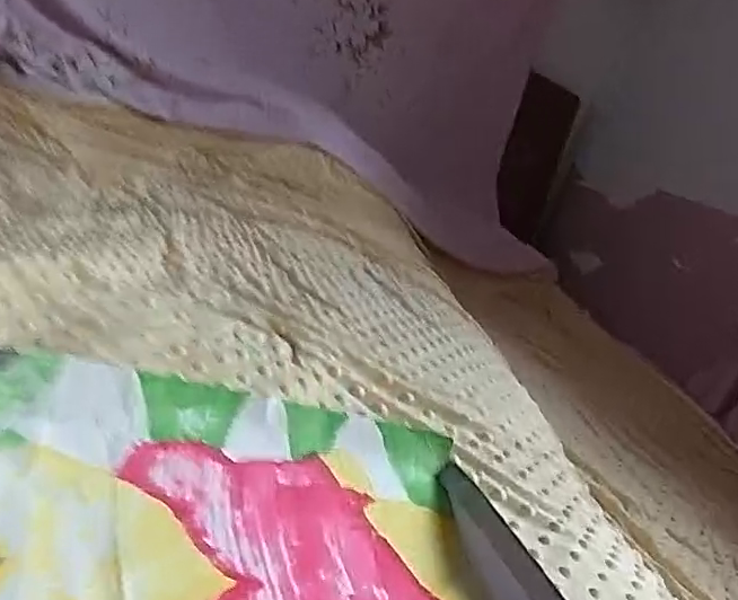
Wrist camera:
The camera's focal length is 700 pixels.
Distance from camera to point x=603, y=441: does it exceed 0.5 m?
yes

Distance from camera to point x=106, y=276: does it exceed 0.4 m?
yes

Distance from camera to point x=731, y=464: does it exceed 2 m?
no

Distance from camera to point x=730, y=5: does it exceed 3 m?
no

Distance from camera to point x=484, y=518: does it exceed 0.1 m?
yes

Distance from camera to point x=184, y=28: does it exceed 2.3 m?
no

